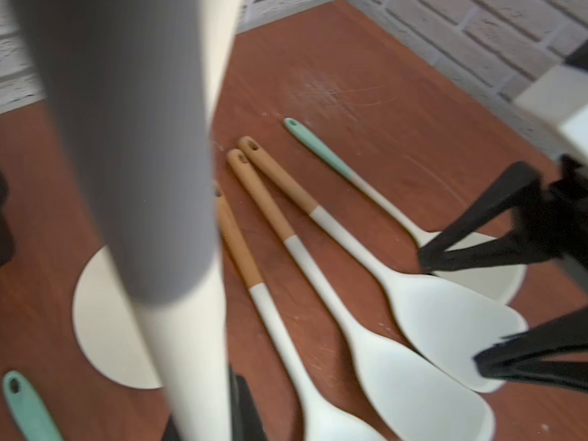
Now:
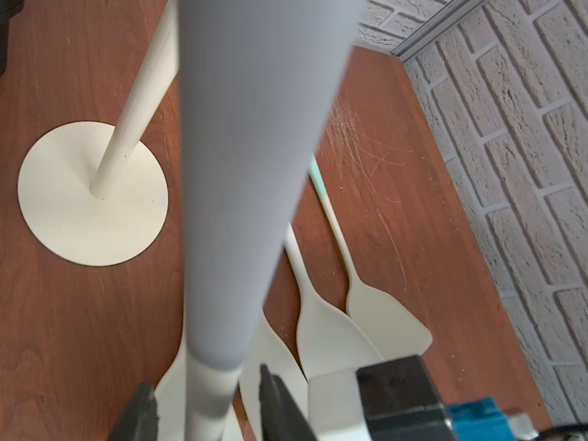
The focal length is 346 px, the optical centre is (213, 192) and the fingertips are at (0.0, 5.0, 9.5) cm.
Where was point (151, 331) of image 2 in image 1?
[268, 406]
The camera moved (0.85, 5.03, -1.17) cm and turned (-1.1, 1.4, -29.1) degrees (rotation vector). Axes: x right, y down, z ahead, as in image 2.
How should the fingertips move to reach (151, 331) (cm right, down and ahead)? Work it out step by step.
In image 1: (268, 406)
Lens distortion: small
Corrected for the turn = (268, 406) rotated by (1.1, -1.4, 29.1) degrees = (151, 395)
Parallax in y = 395 - 331 = 64 px
Pixels from centre = 395 - 192 = 203 px
Depth = (focal length × move down - pixels from centre × move ahead) / parallax = (346 × 5.03 - 203 × (-1.17)) / 64 = (1740.38 - (-237.51)) / 64 = 1977.89 / 64 = 30.9 cm
Right of the camera ≈ -5.4 cm
Down from the camera ≈ 11.6 cm
From the fingertips = (right, down, depth) - fingertips = (-5.4, 11.6, 30.9) - (0.0, 5.0, 9.5) = (-5.4, 6.6, 21.4) cm
Is that point where the fingertips would close? no
